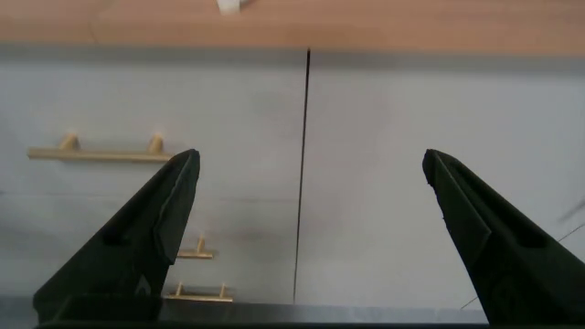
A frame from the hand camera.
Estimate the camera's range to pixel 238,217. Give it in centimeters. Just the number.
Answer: 48.4
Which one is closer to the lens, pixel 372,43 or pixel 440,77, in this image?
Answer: pixel 372,43
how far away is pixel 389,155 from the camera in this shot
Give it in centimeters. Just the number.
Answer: 37.6
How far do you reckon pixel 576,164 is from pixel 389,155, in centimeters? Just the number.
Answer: 26.7
